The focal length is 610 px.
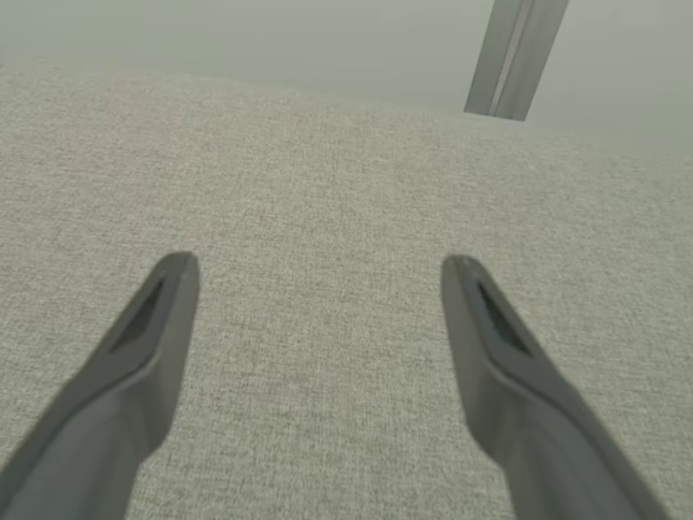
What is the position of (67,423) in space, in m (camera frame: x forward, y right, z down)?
(0.070, -0.033, 0.019)

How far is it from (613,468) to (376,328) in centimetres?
17.4

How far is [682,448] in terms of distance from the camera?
222 millimetres

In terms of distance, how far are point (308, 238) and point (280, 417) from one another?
0.098 m

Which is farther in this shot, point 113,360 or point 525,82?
point 525,82

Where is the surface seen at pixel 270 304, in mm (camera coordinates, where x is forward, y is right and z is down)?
(243, -31, 18)

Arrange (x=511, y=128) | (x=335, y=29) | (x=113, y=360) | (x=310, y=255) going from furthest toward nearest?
(x=335, y=29)
(x=511, y=128)
(x=310, y=255)
(x=113, y=360)

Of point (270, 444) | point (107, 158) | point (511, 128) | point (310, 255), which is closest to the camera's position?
point (270, 444)

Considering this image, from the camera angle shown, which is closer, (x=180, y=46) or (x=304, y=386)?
(x=304, y=386)

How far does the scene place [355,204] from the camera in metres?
0.307

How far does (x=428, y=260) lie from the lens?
0.281 metres

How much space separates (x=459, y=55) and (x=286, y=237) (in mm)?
529

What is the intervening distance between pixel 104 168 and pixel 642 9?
63.3 cm

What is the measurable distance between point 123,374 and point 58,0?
2.498 feet

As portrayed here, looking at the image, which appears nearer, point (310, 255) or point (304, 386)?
point (304, 386)

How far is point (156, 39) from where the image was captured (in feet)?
2.341

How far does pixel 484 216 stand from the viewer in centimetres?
31.8

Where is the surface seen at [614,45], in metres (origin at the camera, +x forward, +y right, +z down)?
(0.704, 0.306, -0.247)

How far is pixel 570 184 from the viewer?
36.3 centimetres

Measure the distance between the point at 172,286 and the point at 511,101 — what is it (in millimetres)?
727

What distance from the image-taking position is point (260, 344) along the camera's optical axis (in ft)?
0.744

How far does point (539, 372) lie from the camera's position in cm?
8.0

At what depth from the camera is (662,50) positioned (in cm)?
70.6
